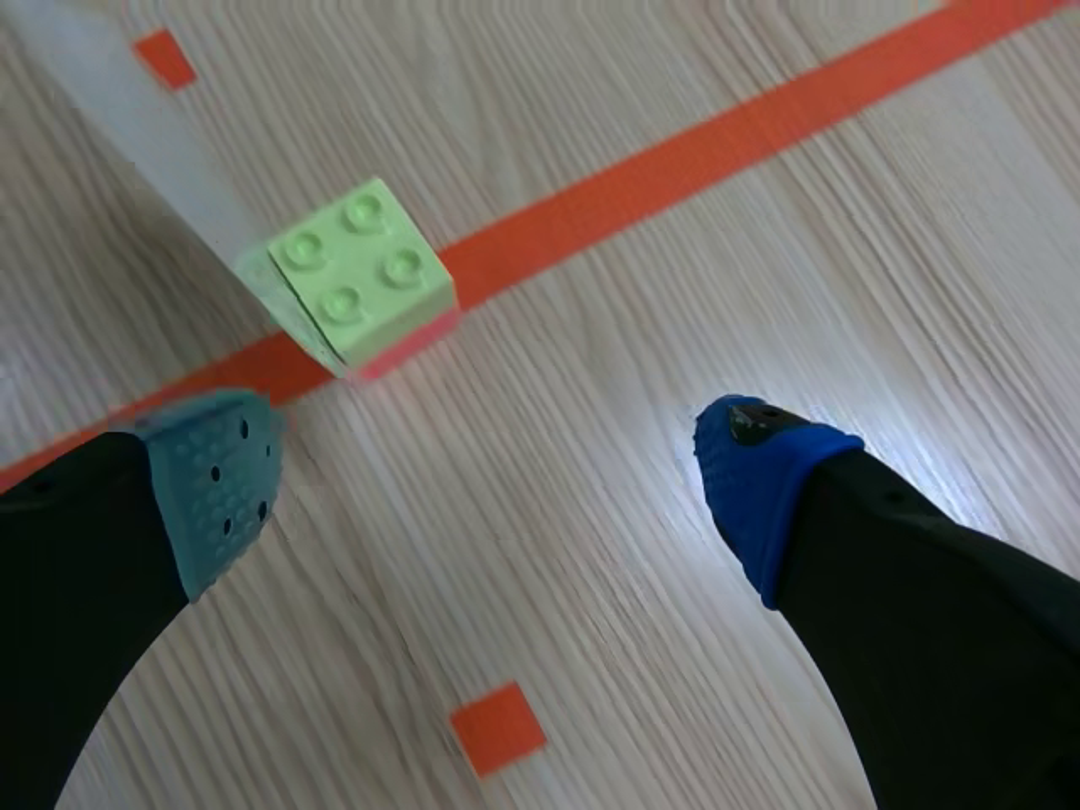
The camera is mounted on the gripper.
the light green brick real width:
3.1 centimeters
